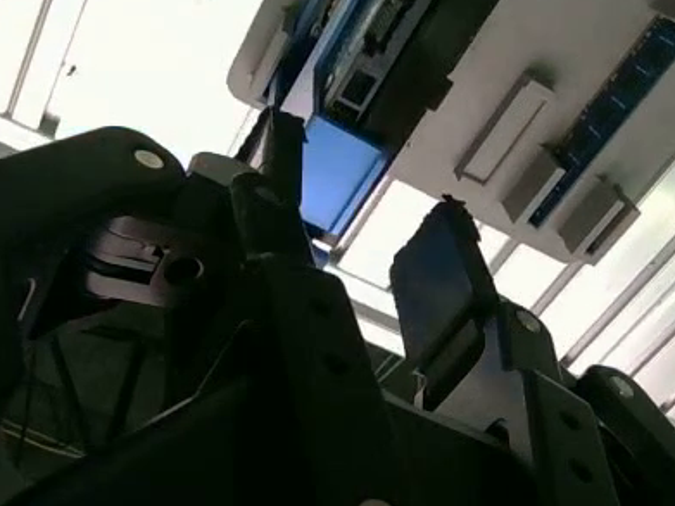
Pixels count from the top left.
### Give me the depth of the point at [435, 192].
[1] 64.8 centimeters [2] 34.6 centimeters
2

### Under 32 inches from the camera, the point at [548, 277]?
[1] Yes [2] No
1

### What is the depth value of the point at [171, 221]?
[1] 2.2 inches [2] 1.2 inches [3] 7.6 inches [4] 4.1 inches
4

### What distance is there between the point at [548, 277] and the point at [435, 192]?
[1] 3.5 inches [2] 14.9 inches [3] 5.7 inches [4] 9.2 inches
1

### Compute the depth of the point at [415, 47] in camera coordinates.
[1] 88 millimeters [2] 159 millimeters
2

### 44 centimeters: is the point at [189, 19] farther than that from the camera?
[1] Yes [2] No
2

